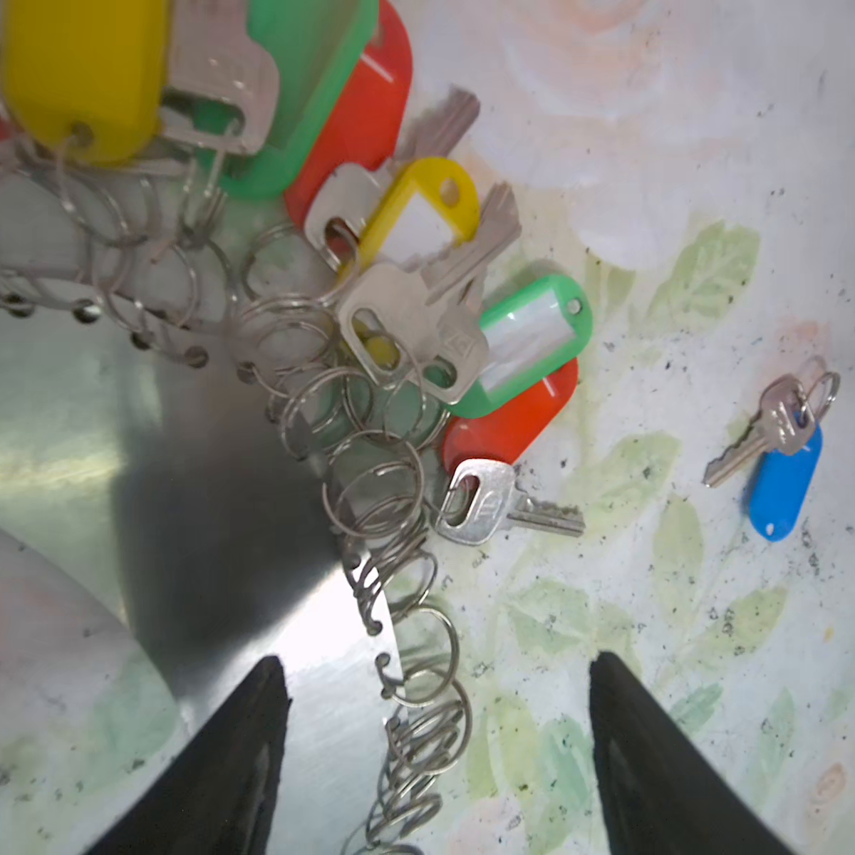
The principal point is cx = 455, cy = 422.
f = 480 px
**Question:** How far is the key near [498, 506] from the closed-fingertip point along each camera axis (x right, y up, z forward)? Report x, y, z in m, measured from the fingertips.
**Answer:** 0.017, 0.026, 0.042

